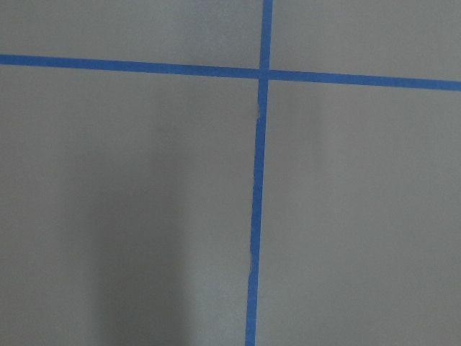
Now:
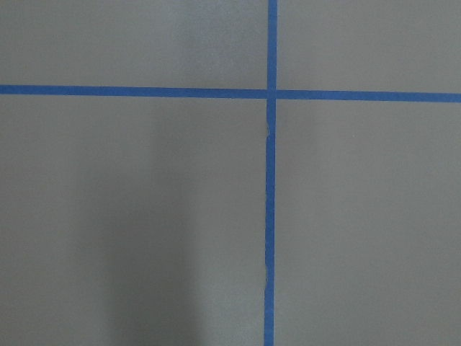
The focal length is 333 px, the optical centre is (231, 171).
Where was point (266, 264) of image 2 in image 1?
[251, 251]
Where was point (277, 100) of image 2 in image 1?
[270, 81]
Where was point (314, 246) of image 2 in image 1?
[301, 235]
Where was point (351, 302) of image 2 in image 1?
[336, 293]
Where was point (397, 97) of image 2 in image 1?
[396, 83]
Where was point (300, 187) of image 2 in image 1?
[290, 173]
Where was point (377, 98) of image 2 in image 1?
[374, 83]
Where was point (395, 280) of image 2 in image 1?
[383, 273]
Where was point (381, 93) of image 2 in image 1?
[379, 78]
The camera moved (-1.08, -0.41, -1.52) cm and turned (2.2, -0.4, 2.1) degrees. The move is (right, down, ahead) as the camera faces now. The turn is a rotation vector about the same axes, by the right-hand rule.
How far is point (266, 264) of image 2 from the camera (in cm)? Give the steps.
Match in image 1: (251, 251)
Lens distortion: small
With the camera's turn undone = (251, 251) rotated by (-2.2, 0.4, -2.1) degrees = (257, 264)
Shift in x = 257 - 266 = -9 px, too small to triangulate
Depth ~ 34.8 cm
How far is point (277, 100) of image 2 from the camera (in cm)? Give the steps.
Match in image 1: (270, 81)
Lens distortion: small
With the camera's turn undone = (270, 81) rotated by (-2.2, 0.4, -2.1) degrees = (269, 93)
Shift in x = 269 - 277 = -8 px, too small to triangulate
Depth ~ 35.5 cm
